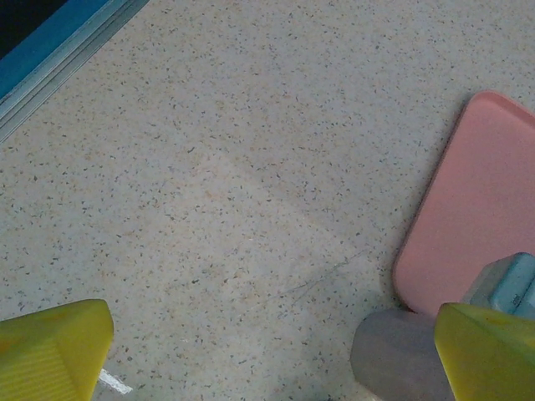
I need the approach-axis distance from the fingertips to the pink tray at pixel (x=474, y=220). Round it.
9in from the fingertips.
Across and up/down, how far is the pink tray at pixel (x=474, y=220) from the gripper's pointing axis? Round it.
The gripper should go 8in to the right and 4in down.
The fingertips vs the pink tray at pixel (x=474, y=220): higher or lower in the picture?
In the picture, the fingertips appear lower than the pink tray at pixel (x=474, y=220).
